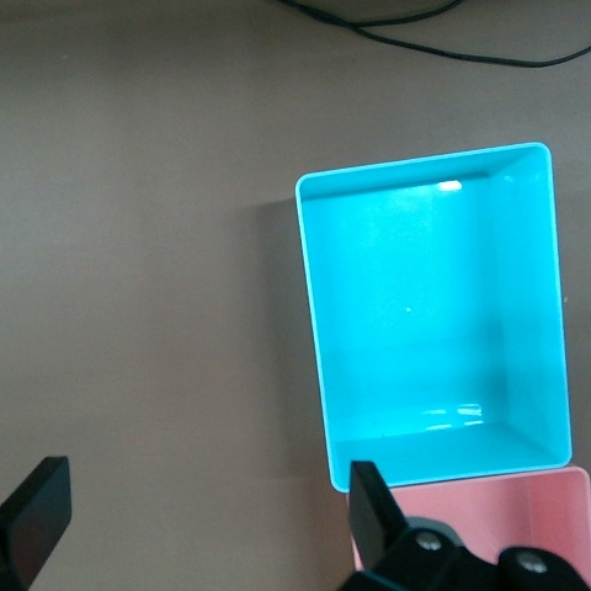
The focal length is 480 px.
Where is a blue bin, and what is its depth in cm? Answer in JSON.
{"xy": [432, 270], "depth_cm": 55.5}
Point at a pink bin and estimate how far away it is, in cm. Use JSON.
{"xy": [542, 510], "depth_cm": 55.9}
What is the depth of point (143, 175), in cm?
55.5
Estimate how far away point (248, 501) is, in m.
0.59
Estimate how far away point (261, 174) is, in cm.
55.1
